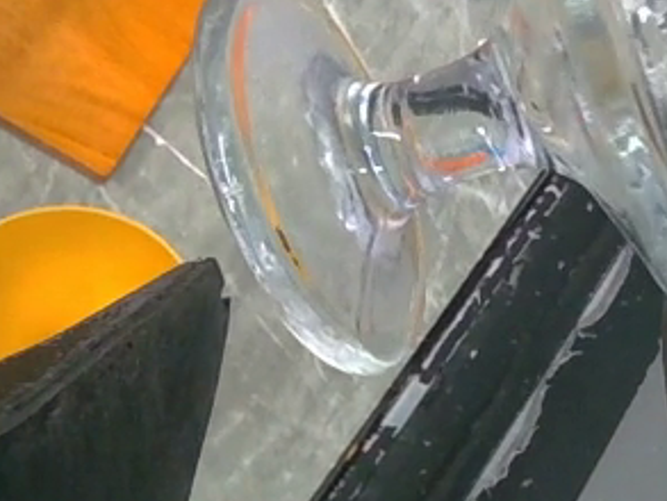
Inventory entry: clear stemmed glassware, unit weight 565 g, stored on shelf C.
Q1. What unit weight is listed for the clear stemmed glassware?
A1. 565 g

Q2. Given the surface at (46, 447) and the surface at (390, 461), return the one farther from the camera.
A2. The surface at (390, 461)

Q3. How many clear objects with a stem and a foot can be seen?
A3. There is one clear object with a stem and a foot.

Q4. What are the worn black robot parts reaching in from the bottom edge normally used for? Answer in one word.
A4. Gripping

Q5. Find the depth of the spot located at (44, 294).
A5. 13.5 in

Q6. Please tell me the depth of the surface at (572, 33) as seen from the camera.
A6. 3.5 in

Q7. What depth would a depth sensor at the camera report for the surface at (117, 80)?
A7. 18.8 in

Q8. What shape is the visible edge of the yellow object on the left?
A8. Its visible edge is curved, like part of a circle.

